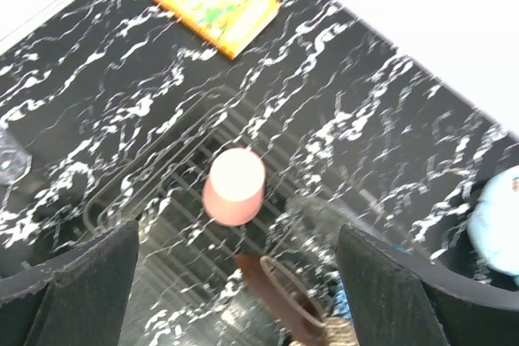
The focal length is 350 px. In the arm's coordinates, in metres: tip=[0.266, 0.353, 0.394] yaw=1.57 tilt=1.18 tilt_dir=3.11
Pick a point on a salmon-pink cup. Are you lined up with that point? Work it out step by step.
Salmon-pink cup: pixel (233, 189)
Where the gripper would land if lowered straight down: (220, 278)
Offset right in the picture ~ 0.012 m
Offset up in the picture ~ 0.087 m
Picture right, in the arm's axes = (cos(yaw), sin(yaw)) = (cos(1.57), sin(1.57)) = (0.001, 1.000)
Picture up, in the arm's axes = (-sin(yaw), cos(yaw)) = (-1.000, 0.001)
Move = offset right * picture right + offset up * picture up = 0.012 * (0.001, 1.000) + 0.087 * (-1.000, 0.001) = (-0.087, 0.012) m
Goal = tip + move = (0.266, 0.353) + (-0.087, 0.012) = (0.179, 0.365) m
Distance to move = sqrt((-0.087)**2 + 0.012**2) = 0.088 m
Lined up (within 0.02 m)? 0.088 >= 0.02, so no
